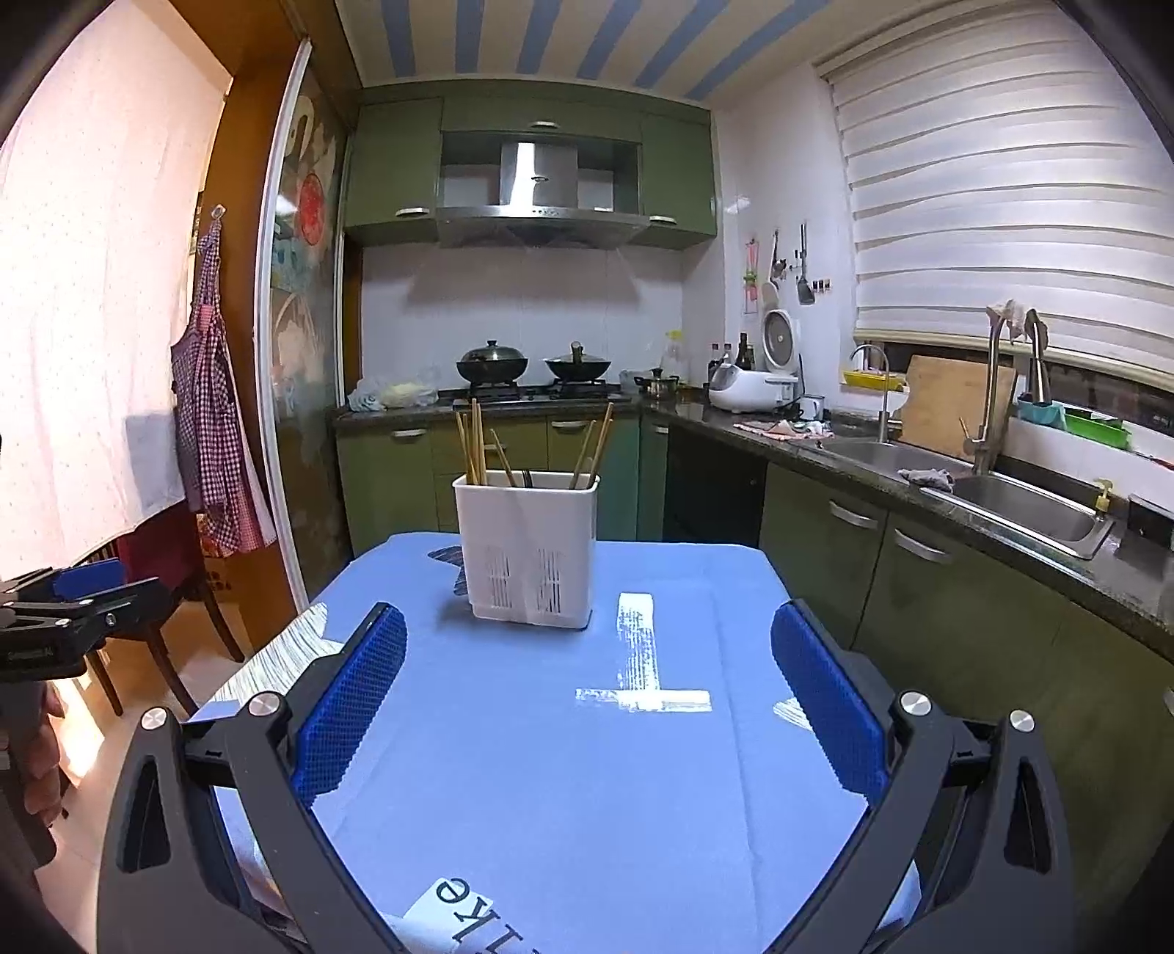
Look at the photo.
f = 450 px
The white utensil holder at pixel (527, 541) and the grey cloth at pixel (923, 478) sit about 731 millimeters from each other.
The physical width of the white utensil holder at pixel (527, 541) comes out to 138 millimeters.
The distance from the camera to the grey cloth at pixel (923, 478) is 674 millimeters.
